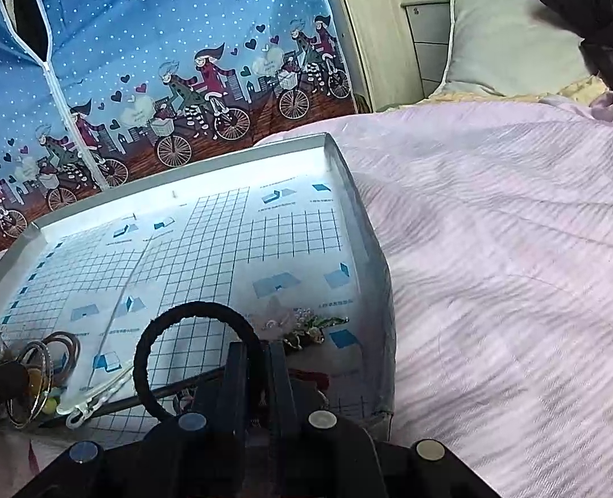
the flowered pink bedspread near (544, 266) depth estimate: 0.15 m
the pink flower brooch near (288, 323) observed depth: 0.18 m
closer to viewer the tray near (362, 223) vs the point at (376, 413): the point at (376, 413)
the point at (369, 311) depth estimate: 0.16 m
